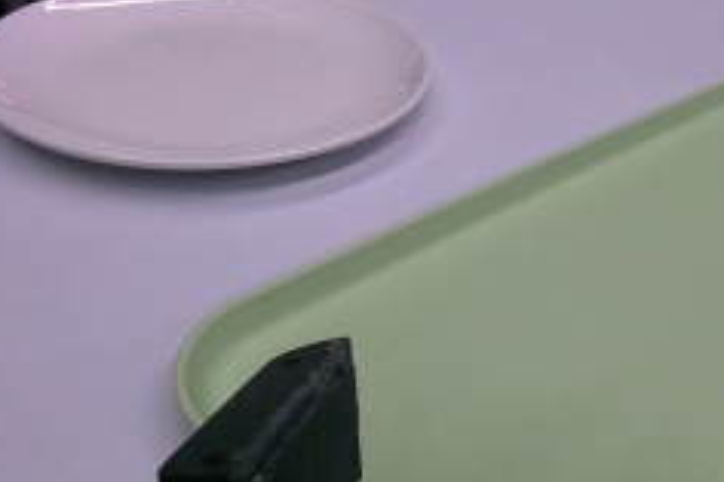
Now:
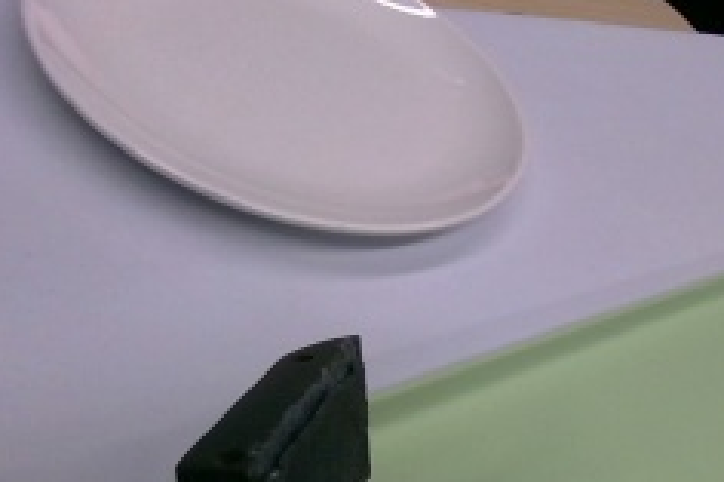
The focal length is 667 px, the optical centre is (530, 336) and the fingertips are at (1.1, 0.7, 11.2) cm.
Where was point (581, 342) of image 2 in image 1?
[518, 195]
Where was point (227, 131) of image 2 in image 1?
[159, 124]
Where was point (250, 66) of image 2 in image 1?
[168, 75]
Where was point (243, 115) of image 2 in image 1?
[171, 110]
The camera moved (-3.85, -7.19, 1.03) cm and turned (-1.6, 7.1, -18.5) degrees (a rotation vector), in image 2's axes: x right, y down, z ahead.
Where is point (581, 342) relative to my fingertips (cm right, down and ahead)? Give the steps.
Same point in image 1: (518, 195)
Lens distortion: small
Without the rotation = (518, 195) rotated by (1.6, -7.1, 18.5) degrees = (485, 165)
Shift in y = 165 - 342 = -177 px
Pixels from centre = 165 - 336 = -171 px
Depth = (focal length * move down - pixels from centre * move ahead) / shift = (667 * (-7.19) - (-171) * 1.03) / (-177) = (-4795.73 - (-176.13)) / (-177) = -4619.6 / (-177) = 26.1 cm
Right of the camera = (x - centre x) * depth / focal length = (581 - 530) * 26.1 / 667 = 2.0 cm
Down from the camera = (y - centre y) * depth / focal length = (342 - 336) * 26.1 / 667 = 0.2 cm
From the fingertips = (right, down, depth) - fingertips = (2.0, 0.2, 26.1) - (1.1, 0.7, 11.2) = (0.9, -0.5, 14.9) cm
Is that point where the fingertips would close? no
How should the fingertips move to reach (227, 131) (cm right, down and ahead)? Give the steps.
Same point in image 1: (159, 124)
Lens distortion: small
Without the rotation = (159, 124) rotated by (1.6, -7.1, 18.5) degrees = (139, -44)
Shift in y = -44 - 131 = -175 px
Pixels from centre = -44 - 336 = -380 px
Depth = (focal length * move down - pixels from centre * move ahead) / shift = (667 * (-7.19) - (-380) * 1.03) / (-175) = (-4795.73 - (-391.4)) / (-175) = -4404.33 / (-175) = 25.2 cm
Right of the camera ~ -11.6 cm
Down from the camera ~ -7.8 cm
From the fingertips = (right, down, depth) - fingertips = (-11.6, -7.8, 25.2) - (1.1, 0.7, 11.2) = (-12.7, -8.5, 14.0) cm
Is that point where the fingertips would close? no
